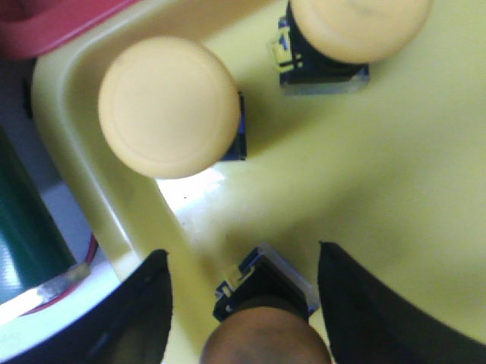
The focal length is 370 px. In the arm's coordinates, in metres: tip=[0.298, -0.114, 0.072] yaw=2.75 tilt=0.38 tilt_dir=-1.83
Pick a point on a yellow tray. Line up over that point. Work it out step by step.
Yellow tray: at (375, 170)
Going straight down, the gripper lands at: (255, 246)
Error right in the picture ≈ 0.057 m
Error up in the picture ≈ 0.033 m
Picture right, in the arm's axes = (cos(yaw), sin(yaw)) = (cos(2.75), sin(2.75)) = (-0.924, 0.382)
Picture up, in the arm's axes = (-sin(yaw), cos(yaw)) = (-0.382, -0.924)
Move = error right × picture right + error up × picture up = 0.057 × (-0.924, 0.382) + 0.033 × (-0.382, -0.924) = (-0.065, -0.009) m
New position = tip + move = (0.298, -0.114) + (-0.065, -0.009) = (0.233, -0.123) m
Distance to move = √((-0.065)² + (-0.009)²) = 0.066 m
Lined up already (within 0.02 m)? 0.066 ≥ 0.02, so no
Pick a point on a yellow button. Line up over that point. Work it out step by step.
Yellow button: at (169, 100)
Going straight down, the gripper lands at: (255, 246)
Error right in the picture ≈ -0.019 m
Error up in the picture ≈ 0.052 m
Picture right, in the arm's axes = (cos(yaw), sin(yaw)) = (cos(2.75), sin(2.75)) = (-0.924, 0.382)
Picture up, in the arm's axes = (-sin(yaw), cos(yaw)) = (-0.382, -0.924)
Move = error right × picture right + error up × picture up = -0.019 × (-0.924, 0.382) + 0.052 × (-0.382, -0.924) = (-0.002, -0.055) m
New position = tip + move = (0.298, -0.114) + (-0.002, -0.055) = (0.296, -0.169) m
Distance to move = √((-0.002)² + (-0.055)²) = 0.055 m
Lined up already (within 0.02 m)? 0.055 ≥ 0.02, so no
